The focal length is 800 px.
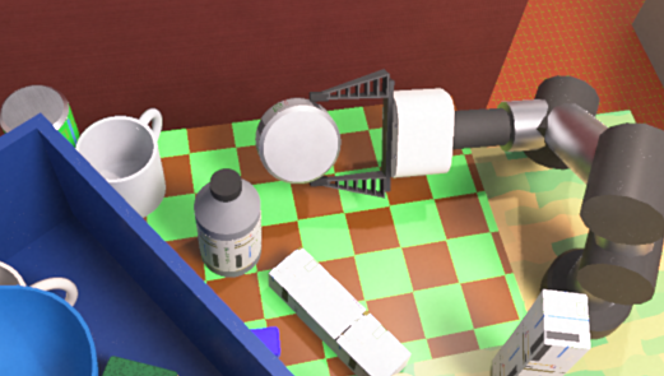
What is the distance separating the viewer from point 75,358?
2.251ft

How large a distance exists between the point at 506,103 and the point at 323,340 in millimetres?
324

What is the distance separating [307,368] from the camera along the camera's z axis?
830mm

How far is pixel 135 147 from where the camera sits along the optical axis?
910 millimetres

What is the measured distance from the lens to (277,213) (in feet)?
3.006

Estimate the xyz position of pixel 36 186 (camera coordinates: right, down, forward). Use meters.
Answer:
(-0.290, -0.002, 0.814)

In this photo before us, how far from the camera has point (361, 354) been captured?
0.804 m

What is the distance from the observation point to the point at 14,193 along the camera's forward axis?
796mm

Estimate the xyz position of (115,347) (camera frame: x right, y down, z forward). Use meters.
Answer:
(-0.214, 0.158, 0.827)

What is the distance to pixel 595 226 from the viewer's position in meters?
0.694

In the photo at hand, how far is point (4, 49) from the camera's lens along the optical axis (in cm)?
118.4

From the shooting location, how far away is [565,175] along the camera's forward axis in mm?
968

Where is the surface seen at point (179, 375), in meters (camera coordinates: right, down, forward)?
(-0.150, 0.184, 0.816)
